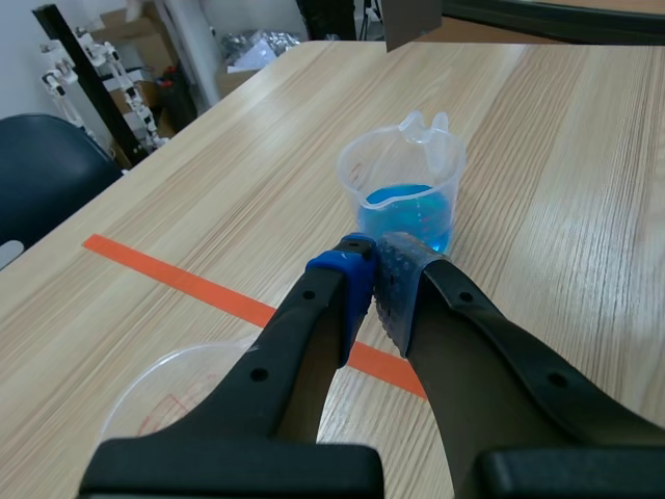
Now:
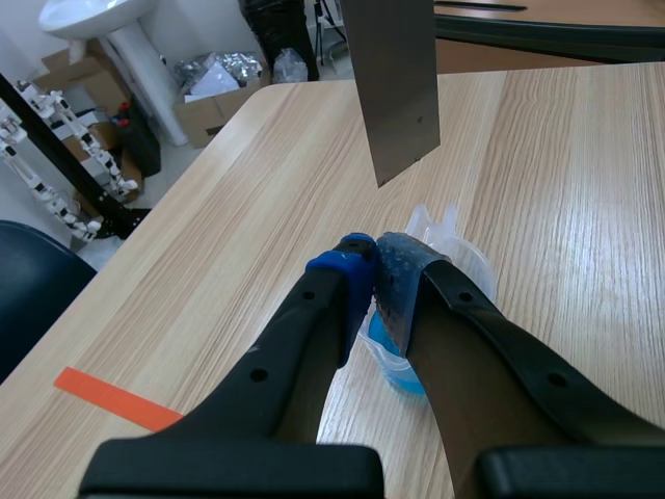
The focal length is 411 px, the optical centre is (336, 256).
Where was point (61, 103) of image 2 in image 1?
[113, 54]
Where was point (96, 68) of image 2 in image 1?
[149, 29]
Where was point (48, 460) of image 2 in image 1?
[71, 294]
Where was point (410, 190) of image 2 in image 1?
hidden
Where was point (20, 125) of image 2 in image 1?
[72, 68]
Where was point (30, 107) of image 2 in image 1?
[84, 54]
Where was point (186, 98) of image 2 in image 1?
[229, 68]
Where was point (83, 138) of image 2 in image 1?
[127, 91]
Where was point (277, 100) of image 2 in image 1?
[312, 54]
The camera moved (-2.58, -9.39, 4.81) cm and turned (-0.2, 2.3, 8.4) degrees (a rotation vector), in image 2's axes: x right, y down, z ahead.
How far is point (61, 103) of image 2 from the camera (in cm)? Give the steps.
Same point in image 1: (113, 54)
Lens distortion: small
With the camera's turn undone = (113, 54) rotated by (0.2, -2.3, -8.4) degrees = (63, 84)
Disparity in y = 84 − 103 = -19 px
Pixels from centre = 84 − 256 = -172 px
Depth = (focal length × move down − pixels from centre × move ahead) / disparity = (411 × (-9.39) − (-172) × 4.81) / (-19) = (-3859.29 − (-827.32)) / (-19) = -3031.97 / (-19) = 159.6 cm
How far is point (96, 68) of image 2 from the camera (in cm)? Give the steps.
Same point in image 1: (149, 29)
Lens distortion: small
With the camera's turn undone = (149, 29) rotated by (0.2, -2.3, -8.4) degrees = (96, 54)
Disparity in y = 54 − 68 = -14 px
Pixels from centre = 54 − 256 = -202 px
Depth = (focal length × move down − pixels from centre × move ahead) / disparity = (411 × (-9.39) − (-202) × 4.81) / (-14) = (-3859.29 − (-971.62)) / (-14) = -2887.67 / (-14) = 206.3 cm
